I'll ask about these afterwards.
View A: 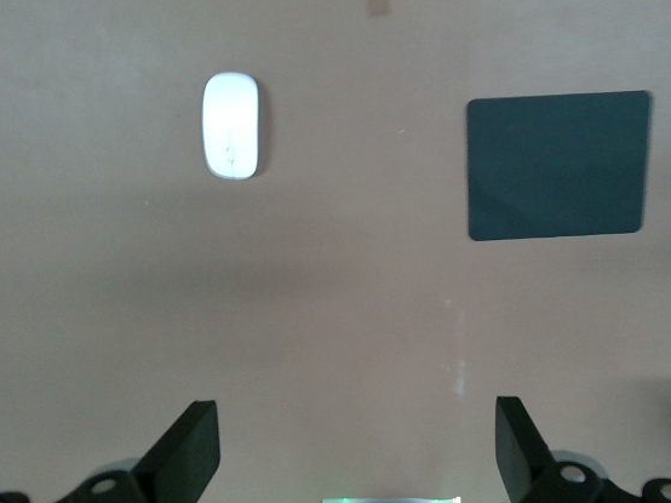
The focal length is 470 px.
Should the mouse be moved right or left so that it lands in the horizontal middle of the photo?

Right

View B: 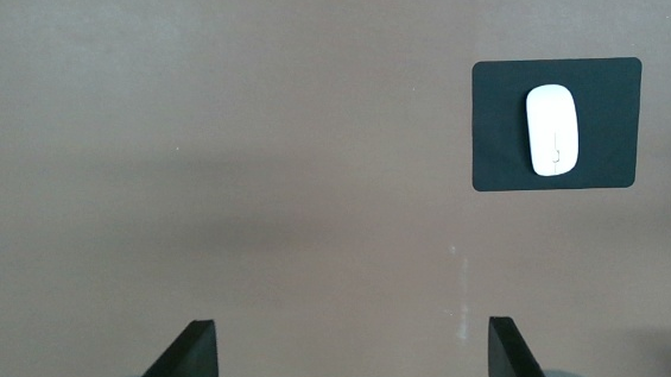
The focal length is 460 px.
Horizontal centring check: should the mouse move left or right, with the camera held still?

Left

